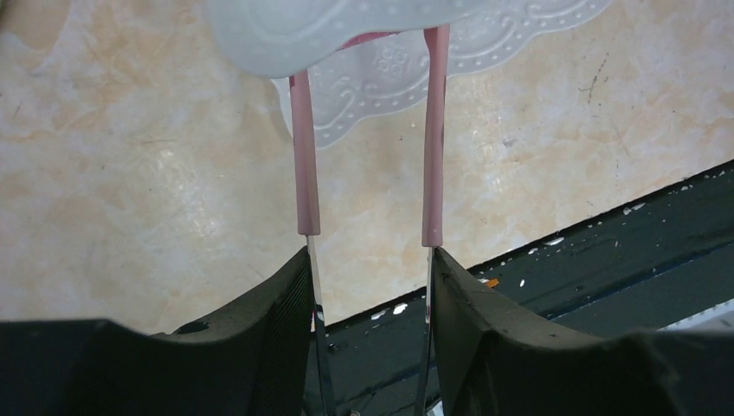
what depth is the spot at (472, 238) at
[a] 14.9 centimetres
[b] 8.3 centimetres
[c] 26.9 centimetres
[c]
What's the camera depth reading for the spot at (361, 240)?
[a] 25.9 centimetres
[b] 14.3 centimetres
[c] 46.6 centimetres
[a]
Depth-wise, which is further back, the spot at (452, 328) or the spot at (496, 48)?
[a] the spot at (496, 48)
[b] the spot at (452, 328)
[a]
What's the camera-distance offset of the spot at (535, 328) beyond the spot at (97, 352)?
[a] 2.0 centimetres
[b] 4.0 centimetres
[b]
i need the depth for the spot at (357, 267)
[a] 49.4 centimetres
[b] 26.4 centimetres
[b]
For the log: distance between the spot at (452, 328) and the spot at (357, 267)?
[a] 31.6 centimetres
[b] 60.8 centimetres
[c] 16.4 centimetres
[c]
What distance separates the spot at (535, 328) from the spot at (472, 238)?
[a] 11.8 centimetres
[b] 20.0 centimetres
[b]
